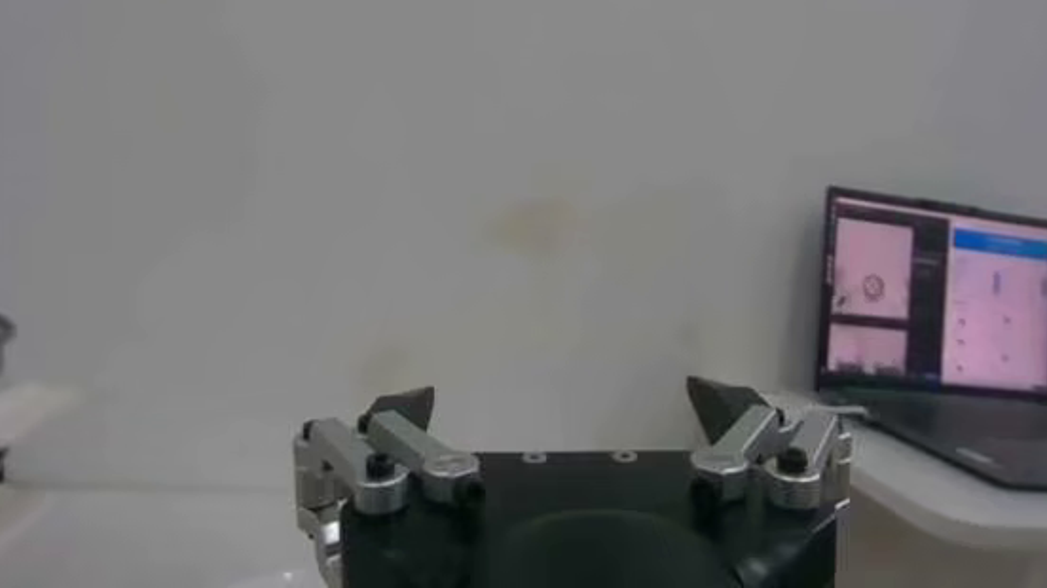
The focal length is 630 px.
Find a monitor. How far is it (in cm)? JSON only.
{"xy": [937, 268], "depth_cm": 78.1}
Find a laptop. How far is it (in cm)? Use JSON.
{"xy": [937, 312], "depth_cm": 77.7}
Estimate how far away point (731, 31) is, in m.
0.753
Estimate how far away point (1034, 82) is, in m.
0.839
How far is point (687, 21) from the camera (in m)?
0.743
